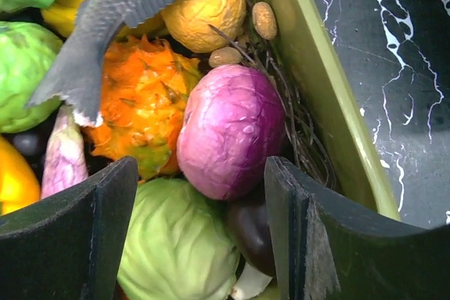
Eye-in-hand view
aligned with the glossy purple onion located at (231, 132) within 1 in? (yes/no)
yes
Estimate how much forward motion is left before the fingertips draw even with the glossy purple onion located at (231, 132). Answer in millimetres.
Still 18 mm.
